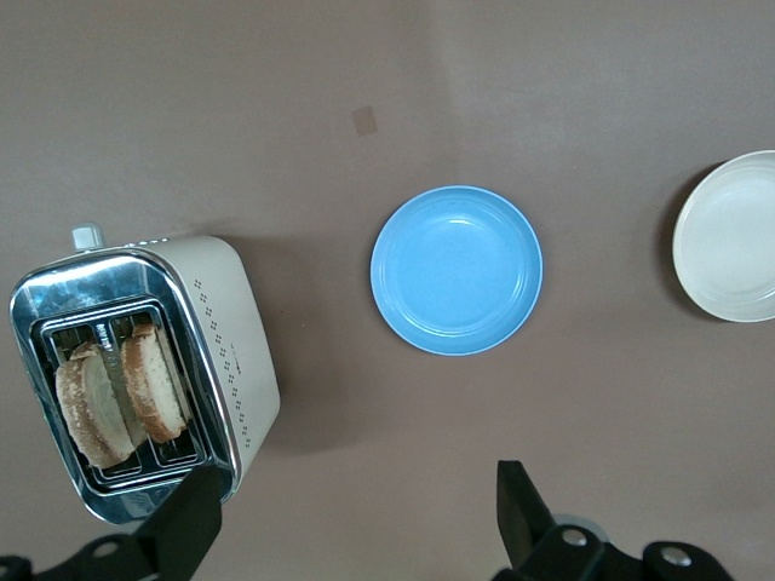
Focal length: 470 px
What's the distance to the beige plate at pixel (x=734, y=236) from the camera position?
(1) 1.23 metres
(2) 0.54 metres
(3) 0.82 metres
2
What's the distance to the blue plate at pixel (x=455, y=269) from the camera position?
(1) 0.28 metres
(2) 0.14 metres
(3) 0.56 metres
3
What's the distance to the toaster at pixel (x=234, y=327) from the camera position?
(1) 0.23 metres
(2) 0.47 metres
2
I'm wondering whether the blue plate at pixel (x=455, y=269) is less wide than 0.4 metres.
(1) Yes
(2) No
1
